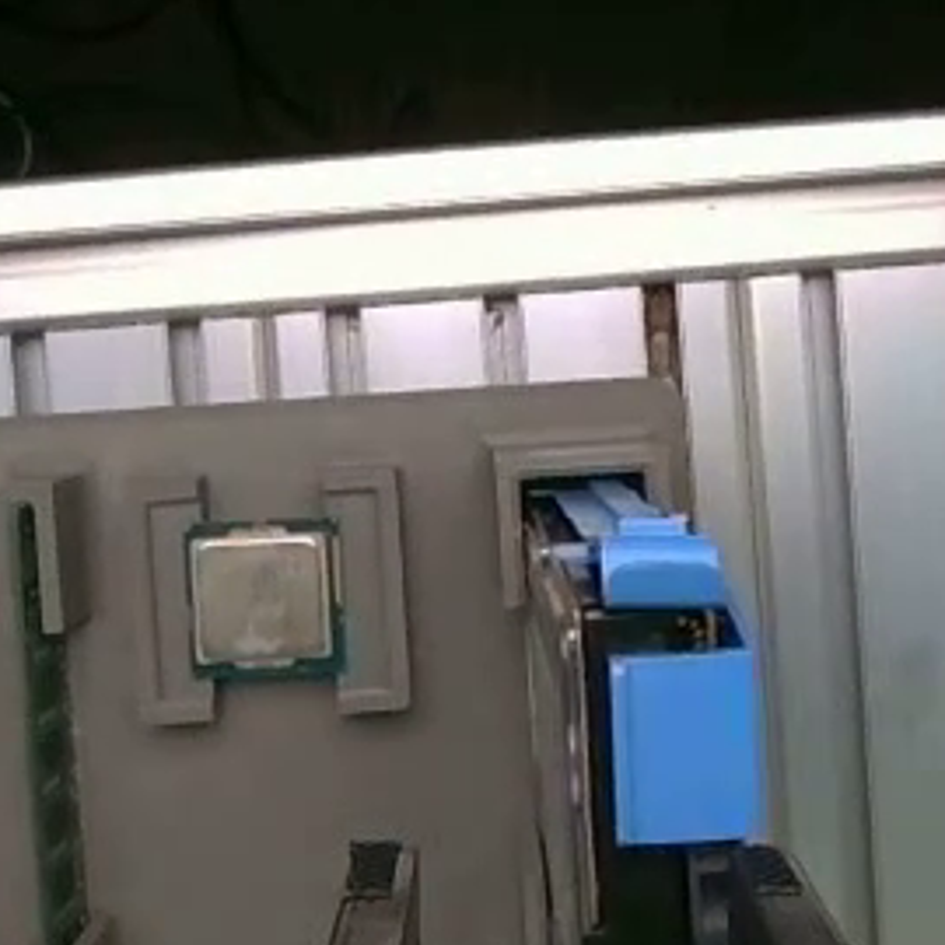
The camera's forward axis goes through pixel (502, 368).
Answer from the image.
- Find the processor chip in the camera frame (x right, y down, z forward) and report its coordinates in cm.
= (-5.6, 5.5, 33.0)
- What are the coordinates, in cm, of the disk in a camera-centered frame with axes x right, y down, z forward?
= (2.4, 4.8, 19.0)
